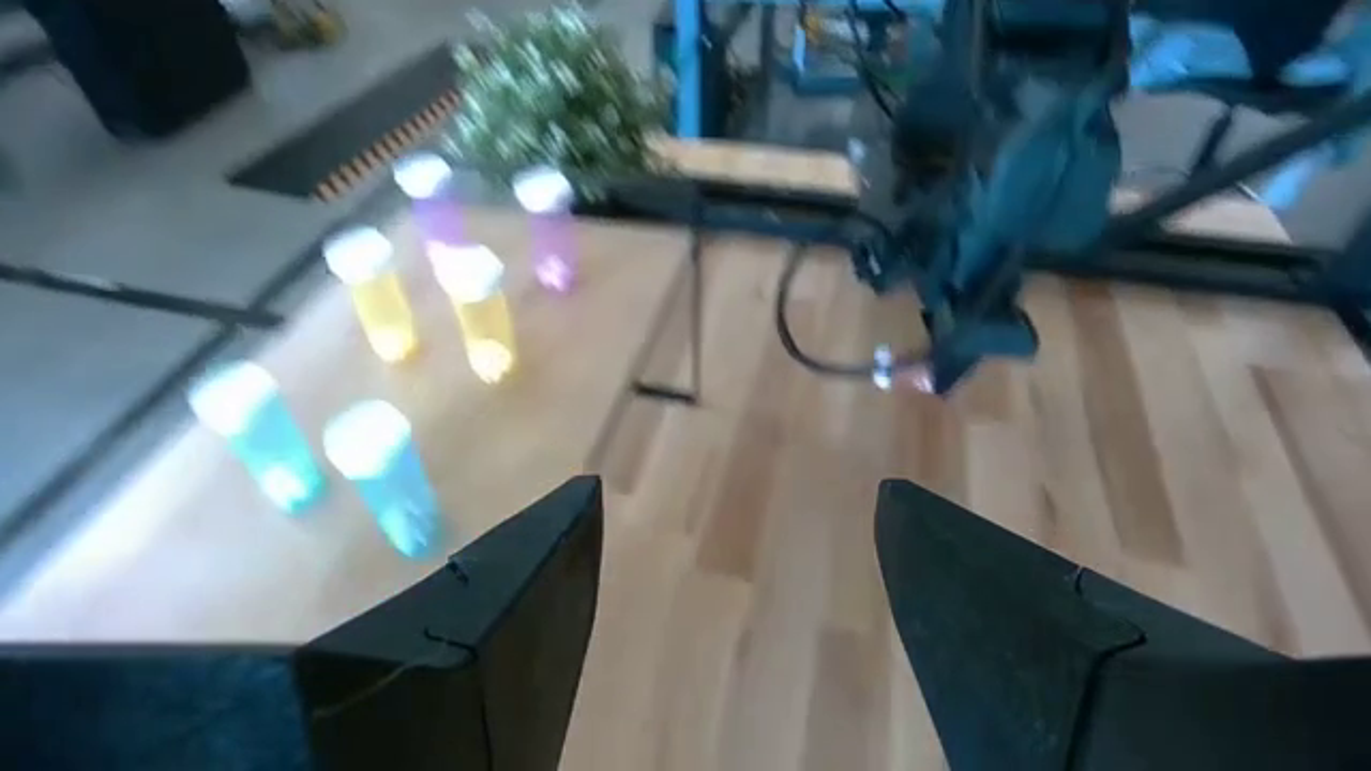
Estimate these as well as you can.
- How wide must the gripper open to fit around the white cap located at (358,249)? Round it.
- The breadth of the white cap located at (358,249) is about 0.03 meters.
- Please determine how far apart the white cap located at (358,249) and the potted green plant located at (560,110) are. Round it.
- The estimated distance from the potted green plant located at (560,110) to the white cap located at (358,249) is 0.25 meters.
- If I'm looking through this camera, how far away is the potted green plant located at (560,110)? Round it.
- The range from the camera to the potted green plant located at (560,110) is 0.52 meters.
